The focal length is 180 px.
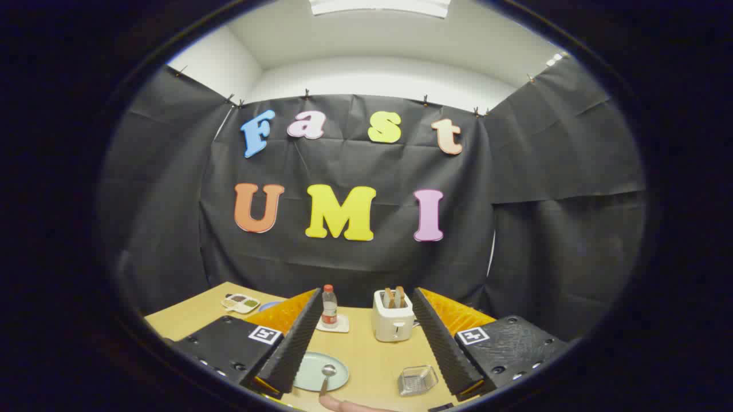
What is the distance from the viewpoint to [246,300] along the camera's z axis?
0.594m

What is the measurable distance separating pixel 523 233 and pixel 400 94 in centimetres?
118.4

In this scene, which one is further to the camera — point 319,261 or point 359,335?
point 319,261

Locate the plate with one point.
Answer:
(316, 373)

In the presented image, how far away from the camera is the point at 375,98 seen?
3.165 ft

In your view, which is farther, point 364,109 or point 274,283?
point 364,109

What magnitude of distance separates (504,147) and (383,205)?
0.813 meters

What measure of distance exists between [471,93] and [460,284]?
1.555 m

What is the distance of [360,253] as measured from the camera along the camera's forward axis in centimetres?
89.2

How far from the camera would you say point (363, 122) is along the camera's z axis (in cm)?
94.7

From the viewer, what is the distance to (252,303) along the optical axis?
58.9cm

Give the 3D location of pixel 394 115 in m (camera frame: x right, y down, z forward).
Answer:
(0.134, -0.658, 0.962)

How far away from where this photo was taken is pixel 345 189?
0.915 meters

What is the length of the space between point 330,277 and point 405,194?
61.8 cm

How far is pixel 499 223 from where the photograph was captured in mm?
850

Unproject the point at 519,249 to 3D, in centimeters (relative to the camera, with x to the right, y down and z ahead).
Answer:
(72.1, 21.4, 66.3)

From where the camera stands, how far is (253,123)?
888mm

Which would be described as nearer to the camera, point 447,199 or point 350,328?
point 350,328
